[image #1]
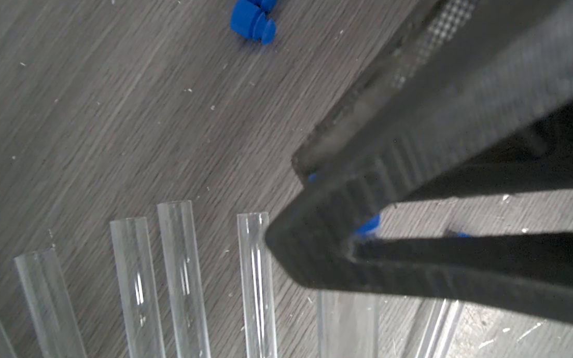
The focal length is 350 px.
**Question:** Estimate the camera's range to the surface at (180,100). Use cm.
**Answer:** From the viewpoint of this photo, the surface at (180,100) is 19.4 cm away.

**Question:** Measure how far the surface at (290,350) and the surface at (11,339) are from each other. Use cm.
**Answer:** The real-world distance between the surface at (290,350) and the surface at (11,339) is approximately 13.8 cm.

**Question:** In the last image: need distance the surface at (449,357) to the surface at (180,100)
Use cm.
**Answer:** The real-world distance between the surface at (449,357) and the surface at (180,100) is approximately 19.2 cm.

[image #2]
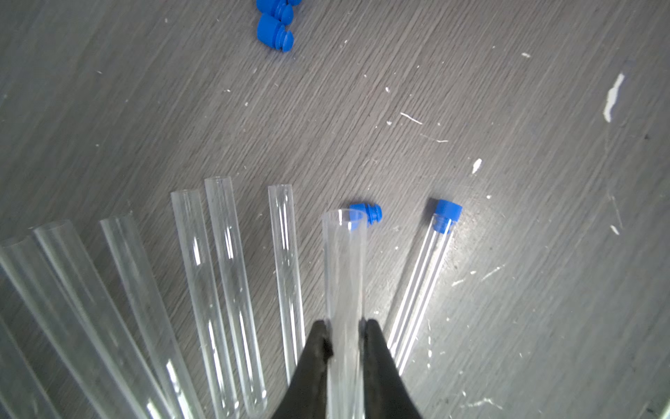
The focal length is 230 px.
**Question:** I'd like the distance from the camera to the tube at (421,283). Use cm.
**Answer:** Measured from the camera, the tube at (421,283) is 16.7 cm away.

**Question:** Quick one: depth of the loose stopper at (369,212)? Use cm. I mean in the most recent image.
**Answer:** From where the picture was taken, the loose stopper at (369,212) is about 15.6 cm away.

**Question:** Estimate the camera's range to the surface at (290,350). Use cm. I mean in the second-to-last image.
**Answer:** Along the camera's viewing axis, the surface at (290,350) is 17.6 cm out.

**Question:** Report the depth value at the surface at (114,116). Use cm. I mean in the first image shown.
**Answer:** The camera is separated from the surface at (114,116) by 19.6 cm.

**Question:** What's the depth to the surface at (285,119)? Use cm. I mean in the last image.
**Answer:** The surface at (285,119) appears at a camera distance of 15.9 cm.

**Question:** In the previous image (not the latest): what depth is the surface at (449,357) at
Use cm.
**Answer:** From where the picture was taken, the surface at (449,357) is about 17.1 cm away.

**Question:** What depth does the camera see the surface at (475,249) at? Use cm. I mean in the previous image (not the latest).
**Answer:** The surface at (475,249) appears at a camera distance of 5.6 cm.

